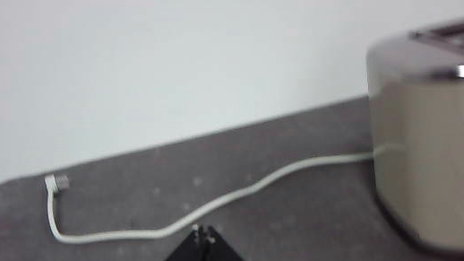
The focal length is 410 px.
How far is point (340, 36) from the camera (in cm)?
74.9
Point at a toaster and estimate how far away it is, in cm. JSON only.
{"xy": [430, 149], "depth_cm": 31.6}
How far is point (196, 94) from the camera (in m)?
0.766
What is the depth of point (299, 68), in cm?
76.6
